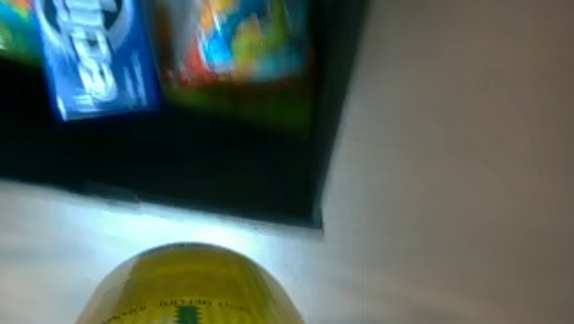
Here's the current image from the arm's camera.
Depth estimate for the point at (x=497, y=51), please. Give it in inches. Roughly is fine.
10 inches
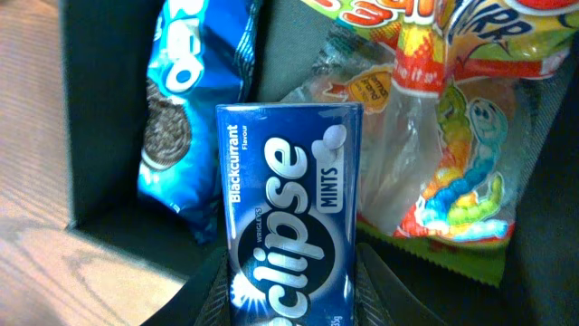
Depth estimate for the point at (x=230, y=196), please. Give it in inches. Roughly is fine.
3 inches
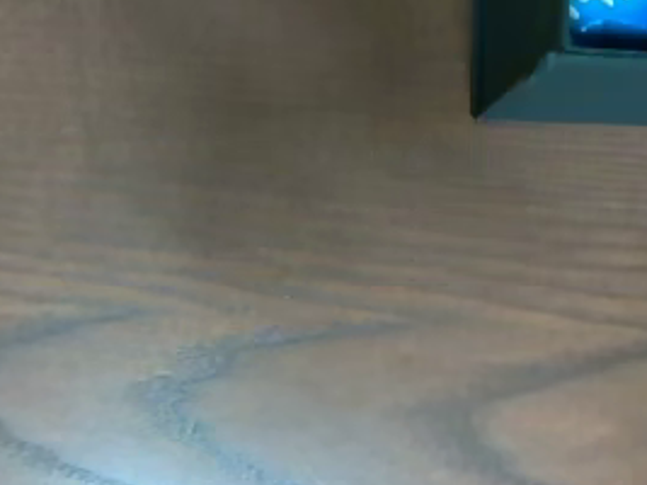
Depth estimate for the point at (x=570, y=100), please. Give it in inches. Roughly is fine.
12 inches
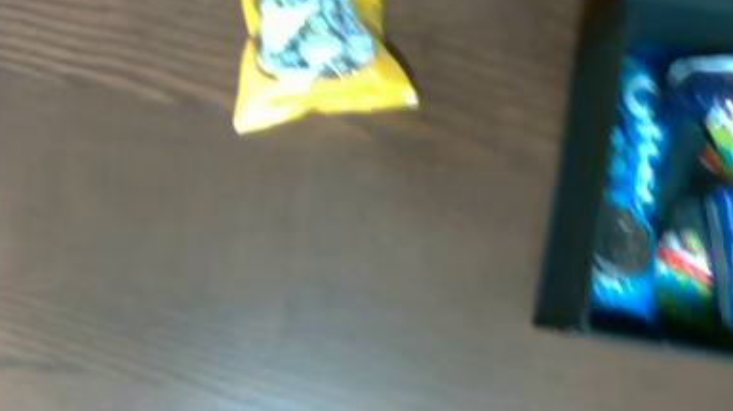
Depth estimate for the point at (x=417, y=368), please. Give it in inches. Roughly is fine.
15 inches
